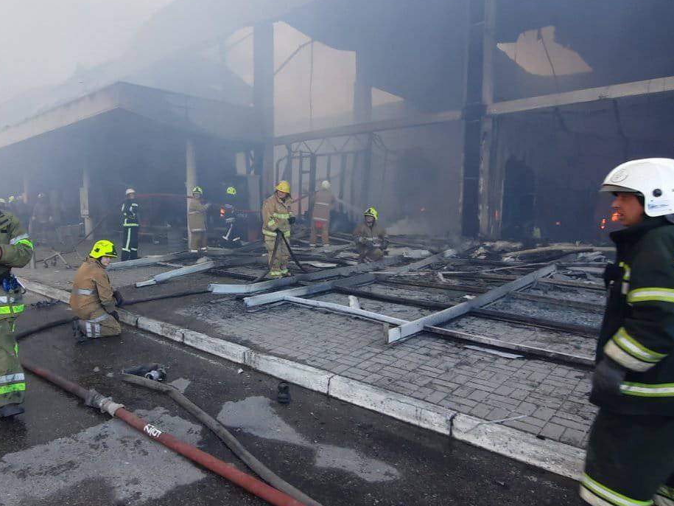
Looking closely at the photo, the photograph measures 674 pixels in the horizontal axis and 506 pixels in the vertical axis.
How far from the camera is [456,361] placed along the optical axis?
4581 millimetres

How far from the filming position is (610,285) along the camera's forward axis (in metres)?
2.41

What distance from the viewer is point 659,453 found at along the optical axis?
2.03 metres

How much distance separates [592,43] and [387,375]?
1861cm

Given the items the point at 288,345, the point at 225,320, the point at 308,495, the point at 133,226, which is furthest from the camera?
the point at 133,226

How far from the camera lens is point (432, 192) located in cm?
2345

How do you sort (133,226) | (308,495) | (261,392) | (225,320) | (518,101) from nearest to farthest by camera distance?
1. (308,495)
2. (261,392)
3. (225,320)
4. (133,226)
5. (518,101)

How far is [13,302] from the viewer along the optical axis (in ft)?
10.7

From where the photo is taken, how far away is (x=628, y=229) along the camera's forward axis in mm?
2196

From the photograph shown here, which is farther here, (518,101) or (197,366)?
(518,101)

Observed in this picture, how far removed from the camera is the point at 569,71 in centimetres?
2144

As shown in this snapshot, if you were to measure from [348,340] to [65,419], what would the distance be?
288cm

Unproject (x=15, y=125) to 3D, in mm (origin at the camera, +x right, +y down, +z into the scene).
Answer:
(-11968, -4784, 15202)

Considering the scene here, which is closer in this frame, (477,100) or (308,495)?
(308,495)

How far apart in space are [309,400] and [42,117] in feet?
48.1

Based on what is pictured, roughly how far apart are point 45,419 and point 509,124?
1811 cm

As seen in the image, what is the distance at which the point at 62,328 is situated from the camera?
5438 mm

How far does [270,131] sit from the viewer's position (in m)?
17.2

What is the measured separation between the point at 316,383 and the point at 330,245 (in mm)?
9950

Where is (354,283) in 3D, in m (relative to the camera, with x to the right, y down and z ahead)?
(0.24, 0.54, 8.21)

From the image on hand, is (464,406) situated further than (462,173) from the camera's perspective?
No

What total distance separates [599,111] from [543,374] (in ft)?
41.2

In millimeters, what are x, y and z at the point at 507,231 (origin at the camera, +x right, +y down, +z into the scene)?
(5821, -767, 17681)
